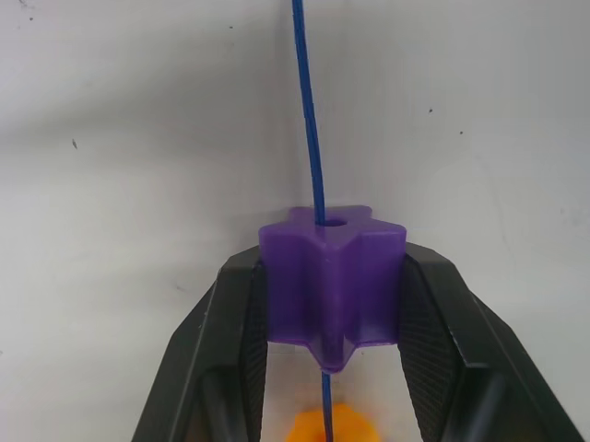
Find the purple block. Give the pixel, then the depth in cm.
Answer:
(333,285), 7.5 cm

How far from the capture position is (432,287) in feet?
0.224

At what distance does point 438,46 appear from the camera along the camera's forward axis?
0.288 feet

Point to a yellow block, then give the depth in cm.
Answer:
(337,425), 10.6 cm

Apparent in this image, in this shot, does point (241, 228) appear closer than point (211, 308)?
No

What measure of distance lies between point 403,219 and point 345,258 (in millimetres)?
34

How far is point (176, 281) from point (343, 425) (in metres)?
0.066

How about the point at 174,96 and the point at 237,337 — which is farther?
the point at 174,96

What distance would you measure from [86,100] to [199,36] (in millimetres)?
34

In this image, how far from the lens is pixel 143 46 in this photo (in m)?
0.088

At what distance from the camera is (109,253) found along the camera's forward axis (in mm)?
106

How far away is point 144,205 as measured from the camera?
101mm

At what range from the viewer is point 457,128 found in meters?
0.094

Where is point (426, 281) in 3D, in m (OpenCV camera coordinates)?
(0.025, 0.012, 0.070)

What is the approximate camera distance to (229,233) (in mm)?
103

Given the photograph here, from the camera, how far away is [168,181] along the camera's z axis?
99 mm

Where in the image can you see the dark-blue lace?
(309, 119)

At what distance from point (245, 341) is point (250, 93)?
0.195 feet

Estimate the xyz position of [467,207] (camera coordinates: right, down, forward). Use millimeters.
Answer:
(48, -4, 101)
